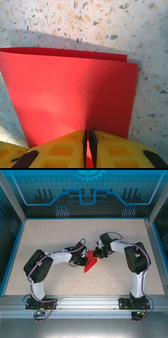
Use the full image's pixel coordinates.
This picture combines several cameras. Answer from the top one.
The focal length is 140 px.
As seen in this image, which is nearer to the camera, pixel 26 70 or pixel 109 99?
pixel 109 99

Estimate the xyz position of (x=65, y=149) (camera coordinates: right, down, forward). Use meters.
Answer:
(-0.010, 0.034, 0.071)

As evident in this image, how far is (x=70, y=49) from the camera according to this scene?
81 mm

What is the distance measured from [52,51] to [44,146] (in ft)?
0.180

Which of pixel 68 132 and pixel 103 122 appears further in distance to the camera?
pixel 68 132

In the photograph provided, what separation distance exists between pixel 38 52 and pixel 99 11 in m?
0.049

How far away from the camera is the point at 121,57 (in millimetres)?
64

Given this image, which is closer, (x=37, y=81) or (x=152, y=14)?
(x=152, y=14)

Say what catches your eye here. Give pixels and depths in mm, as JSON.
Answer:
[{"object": "doubled paper", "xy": [67, 91], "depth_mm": 87}]

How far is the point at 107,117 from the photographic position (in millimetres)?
78

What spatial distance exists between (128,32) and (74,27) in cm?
3.0

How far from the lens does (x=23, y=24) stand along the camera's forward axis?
9.8 cm

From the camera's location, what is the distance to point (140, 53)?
0.060 metres

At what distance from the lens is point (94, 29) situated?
68mm

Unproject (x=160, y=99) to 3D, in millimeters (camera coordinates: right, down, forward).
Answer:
(35, 7, 60)

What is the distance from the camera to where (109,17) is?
0.063 m

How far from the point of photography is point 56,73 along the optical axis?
0.086 metres

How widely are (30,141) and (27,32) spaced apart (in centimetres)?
10.5
